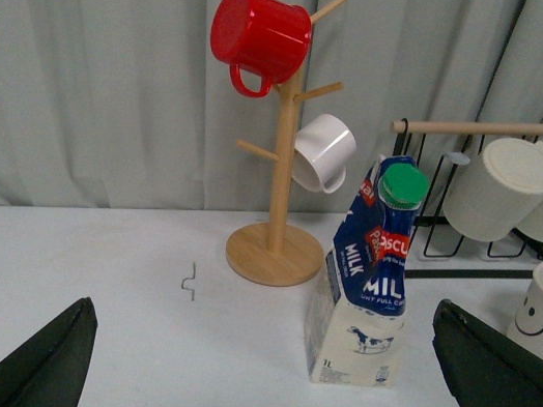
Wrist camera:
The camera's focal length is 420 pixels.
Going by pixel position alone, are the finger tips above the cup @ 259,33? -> No.
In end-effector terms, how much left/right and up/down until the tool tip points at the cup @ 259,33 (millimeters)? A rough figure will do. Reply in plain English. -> To center the cup @ 259,33 on the tool axis, the gripper moves 25 mm right and 28 mm up.
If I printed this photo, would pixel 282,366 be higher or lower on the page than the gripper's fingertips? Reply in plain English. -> Pixel 282,366 is lower in the photo.
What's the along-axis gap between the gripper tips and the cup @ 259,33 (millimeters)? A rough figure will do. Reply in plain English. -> The remaining forward travel before the fingers are even with the cup @ 259,33 is 301 mm.
